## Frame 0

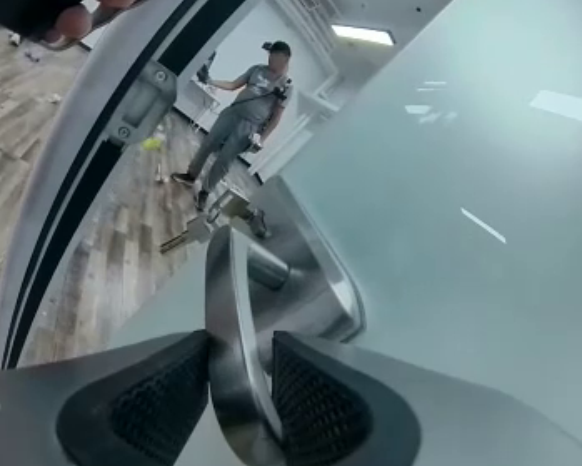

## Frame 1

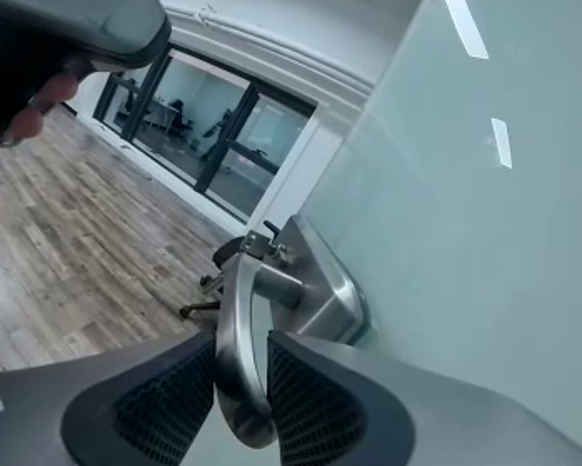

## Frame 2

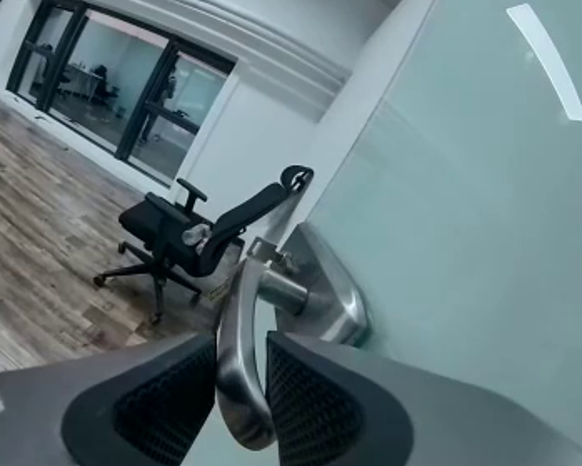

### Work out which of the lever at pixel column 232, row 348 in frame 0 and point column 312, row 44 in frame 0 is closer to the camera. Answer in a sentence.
The lever at pixel column 232, row 348 in frame 0 is closer to the camera.

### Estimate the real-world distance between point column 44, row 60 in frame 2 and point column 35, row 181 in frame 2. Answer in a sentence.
My estimate is 96.7 inches.

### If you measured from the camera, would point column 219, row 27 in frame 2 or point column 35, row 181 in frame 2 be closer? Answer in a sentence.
Point column 35, row 181 in frame 2 is closer.

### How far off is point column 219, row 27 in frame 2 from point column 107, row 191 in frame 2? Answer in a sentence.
They're about 77.0 inches apart.

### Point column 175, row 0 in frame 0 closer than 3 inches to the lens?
nope

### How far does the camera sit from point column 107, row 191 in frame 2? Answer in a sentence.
The depth is 77.1 inches.

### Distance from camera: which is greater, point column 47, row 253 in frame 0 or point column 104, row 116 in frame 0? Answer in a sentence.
It would be point column 47, row 253 in frame 0.

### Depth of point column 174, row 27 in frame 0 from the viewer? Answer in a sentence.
It's 6.7 inches away.

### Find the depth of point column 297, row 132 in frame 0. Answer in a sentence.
It's roughly 181.4 inches from the lens.

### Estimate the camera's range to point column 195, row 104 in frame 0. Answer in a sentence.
I'd estimate 136.1 inches.

